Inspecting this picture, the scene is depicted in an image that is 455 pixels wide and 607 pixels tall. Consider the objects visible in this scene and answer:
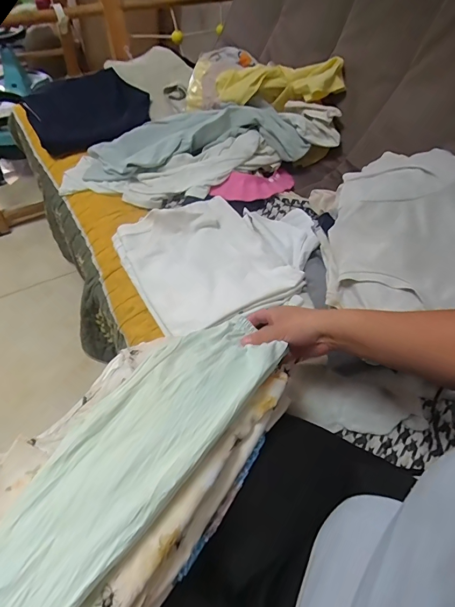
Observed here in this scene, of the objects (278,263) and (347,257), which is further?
(278,263)

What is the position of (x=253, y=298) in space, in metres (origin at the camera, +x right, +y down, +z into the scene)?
(0.042, -0.008, 0.613)

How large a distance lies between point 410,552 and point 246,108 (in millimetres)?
905

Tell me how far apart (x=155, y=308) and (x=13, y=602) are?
0.395m

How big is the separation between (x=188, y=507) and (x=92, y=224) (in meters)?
0.621

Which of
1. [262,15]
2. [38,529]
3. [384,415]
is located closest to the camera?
[38,529]

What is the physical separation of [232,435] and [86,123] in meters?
0.914

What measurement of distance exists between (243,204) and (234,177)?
8.2cm

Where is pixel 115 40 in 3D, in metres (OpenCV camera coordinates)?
(-0.355, -0.838, 1.185)

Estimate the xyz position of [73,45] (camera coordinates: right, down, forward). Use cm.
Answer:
(-78.3, -131.1, 189.2)

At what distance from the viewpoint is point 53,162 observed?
35.56 inches

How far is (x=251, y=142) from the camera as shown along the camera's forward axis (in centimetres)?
88.2

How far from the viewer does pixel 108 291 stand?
0.672 meters

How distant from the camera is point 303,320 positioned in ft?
1.501

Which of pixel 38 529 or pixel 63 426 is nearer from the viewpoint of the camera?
pixel 38 529

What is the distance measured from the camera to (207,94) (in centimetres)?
94.4

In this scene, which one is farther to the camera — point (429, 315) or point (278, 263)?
point (278, 263)

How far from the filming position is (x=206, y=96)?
0.948 m

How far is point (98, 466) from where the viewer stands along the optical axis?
0.335 meters

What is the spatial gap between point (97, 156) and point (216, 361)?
699 millimetres

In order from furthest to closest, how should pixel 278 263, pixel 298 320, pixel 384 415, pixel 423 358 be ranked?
pixel 278 263 > pixel 384 415 > pixel 298 320 > pixel 423 358

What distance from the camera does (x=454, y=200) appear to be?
59.6 cm

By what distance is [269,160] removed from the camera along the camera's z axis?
92.1 cm
